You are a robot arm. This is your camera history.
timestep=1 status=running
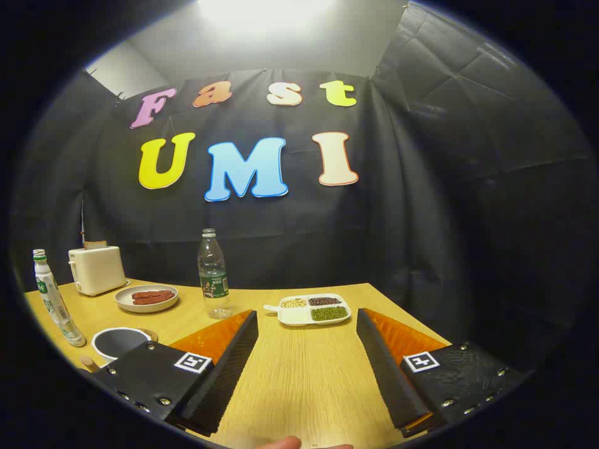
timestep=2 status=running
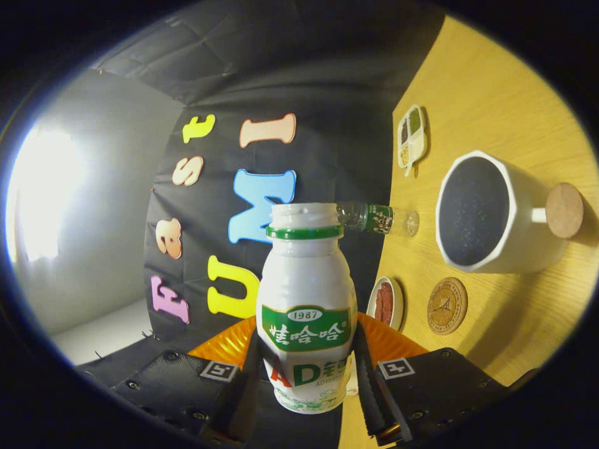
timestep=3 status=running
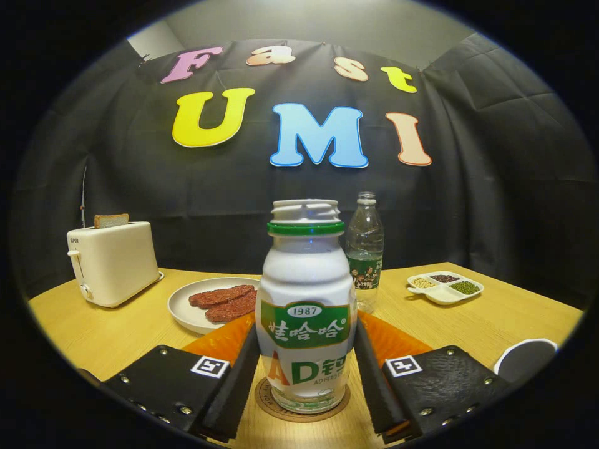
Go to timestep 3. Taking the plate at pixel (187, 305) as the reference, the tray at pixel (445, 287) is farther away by 5.5cm.
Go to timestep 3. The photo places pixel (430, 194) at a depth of 71.6cm.
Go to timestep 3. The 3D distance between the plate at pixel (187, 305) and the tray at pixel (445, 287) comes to 44.7cm.
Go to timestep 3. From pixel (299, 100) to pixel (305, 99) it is 2.3cm.
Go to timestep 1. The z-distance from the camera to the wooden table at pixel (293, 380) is 18.2cm.
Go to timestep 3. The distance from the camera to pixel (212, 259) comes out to 61.2cm.
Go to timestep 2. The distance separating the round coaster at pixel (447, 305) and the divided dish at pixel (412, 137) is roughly 40.8cm.
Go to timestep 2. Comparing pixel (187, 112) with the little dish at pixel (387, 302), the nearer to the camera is the little dish at pixel (387, 302).
